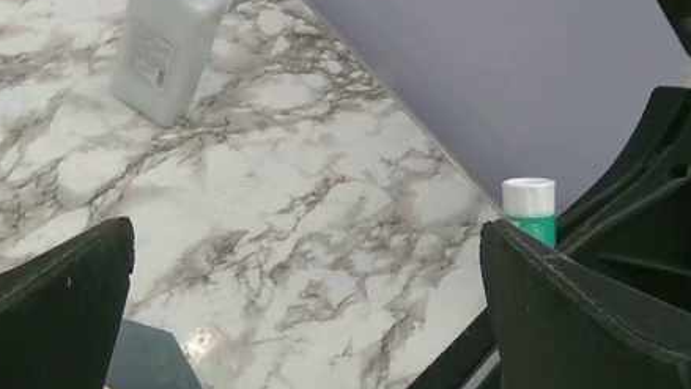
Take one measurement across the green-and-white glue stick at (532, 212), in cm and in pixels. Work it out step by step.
True span: about 1.9 cm
Opposite edges: (504, 212), (554, 212)
Apparent span = 554 - 504 = 50 px
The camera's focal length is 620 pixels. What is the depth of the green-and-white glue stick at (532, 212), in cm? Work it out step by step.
Distance = focal length * true span / apparent span = 620 * 1.9 / 50 = 23.6 cm
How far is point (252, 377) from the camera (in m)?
0.514
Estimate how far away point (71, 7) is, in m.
0.673
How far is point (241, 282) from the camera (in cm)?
56.1
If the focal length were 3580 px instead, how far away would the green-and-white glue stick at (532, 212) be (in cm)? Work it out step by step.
Distance = focal length * true span / apparent span = 3580 * 1.9 / 50 = 136.0 cm
